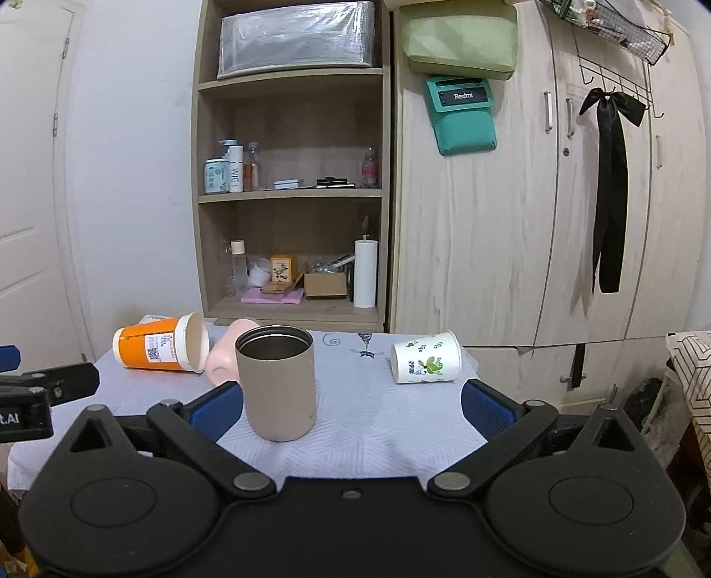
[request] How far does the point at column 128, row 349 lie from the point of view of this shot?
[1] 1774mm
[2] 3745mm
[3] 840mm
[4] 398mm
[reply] 4
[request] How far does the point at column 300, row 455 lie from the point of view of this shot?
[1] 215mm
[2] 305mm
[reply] 2
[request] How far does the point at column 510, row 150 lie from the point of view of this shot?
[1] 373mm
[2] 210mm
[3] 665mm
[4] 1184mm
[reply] 3
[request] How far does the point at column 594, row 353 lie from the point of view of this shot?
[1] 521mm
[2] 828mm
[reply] 2
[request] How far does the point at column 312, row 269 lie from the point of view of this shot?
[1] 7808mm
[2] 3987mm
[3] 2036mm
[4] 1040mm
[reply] 4
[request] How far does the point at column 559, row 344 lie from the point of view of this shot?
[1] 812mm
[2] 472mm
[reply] 1
